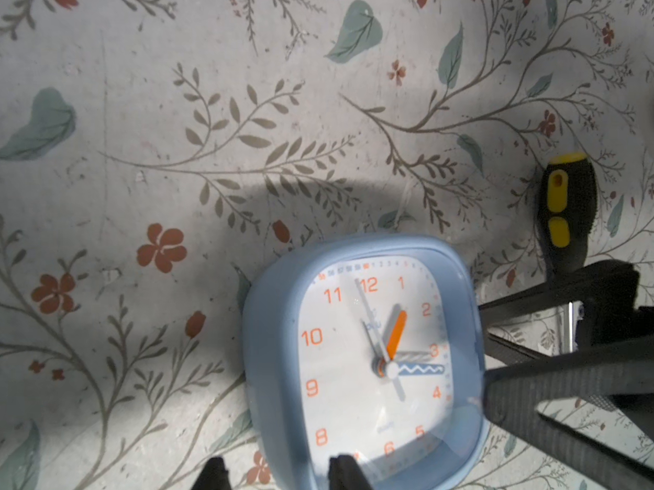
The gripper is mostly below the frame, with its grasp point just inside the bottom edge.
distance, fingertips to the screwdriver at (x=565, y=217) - 21.4 centimetres.
